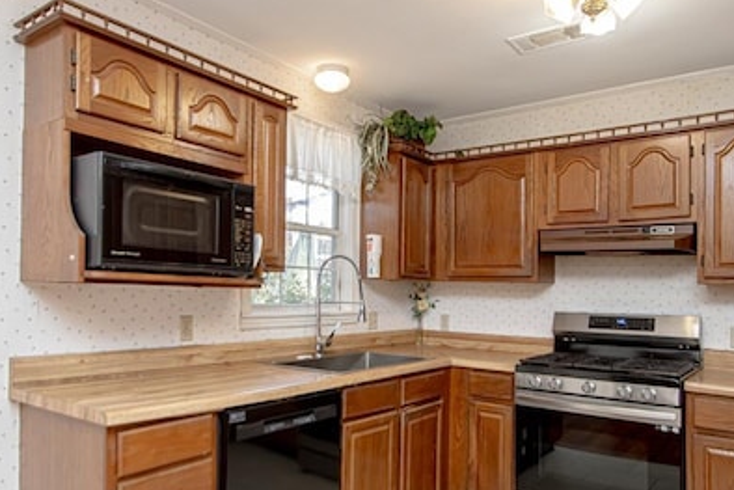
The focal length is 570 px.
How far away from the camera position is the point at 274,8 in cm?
261

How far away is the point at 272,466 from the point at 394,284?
6.49 feet

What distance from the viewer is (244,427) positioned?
1987 millimetres

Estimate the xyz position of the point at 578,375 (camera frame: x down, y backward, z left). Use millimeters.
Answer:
(634, -2712, -1023)

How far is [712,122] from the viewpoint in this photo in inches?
112

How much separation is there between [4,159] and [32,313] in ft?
1.83

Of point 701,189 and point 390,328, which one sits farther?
point 390,328

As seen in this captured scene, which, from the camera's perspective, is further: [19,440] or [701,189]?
[701,189]

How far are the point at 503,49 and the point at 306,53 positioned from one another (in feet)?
3.28

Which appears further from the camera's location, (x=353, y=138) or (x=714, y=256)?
(x=353, y=138)

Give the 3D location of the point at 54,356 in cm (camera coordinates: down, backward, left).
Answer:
(42, -214, 117)

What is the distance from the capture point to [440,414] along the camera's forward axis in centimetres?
309

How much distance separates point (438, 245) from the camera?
372cm

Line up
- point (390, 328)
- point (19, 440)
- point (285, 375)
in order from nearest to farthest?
point (19, 440) < point (285, 375) < point (390, 328)

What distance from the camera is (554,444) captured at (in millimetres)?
2751

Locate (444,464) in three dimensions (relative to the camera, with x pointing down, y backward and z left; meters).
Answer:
(1.23, -3.11, -0.44)

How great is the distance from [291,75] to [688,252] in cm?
230

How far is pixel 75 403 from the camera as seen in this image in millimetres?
1749

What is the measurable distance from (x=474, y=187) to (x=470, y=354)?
1.03 metres

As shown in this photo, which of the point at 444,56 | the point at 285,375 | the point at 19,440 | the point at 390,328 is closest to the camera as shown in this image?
the point at 19,440

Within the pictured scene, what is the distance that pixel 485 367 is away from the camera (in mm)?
3028

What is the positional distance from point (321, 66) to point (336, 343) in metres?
1.55

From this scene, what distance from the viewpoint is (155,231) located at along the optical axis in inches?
82.3
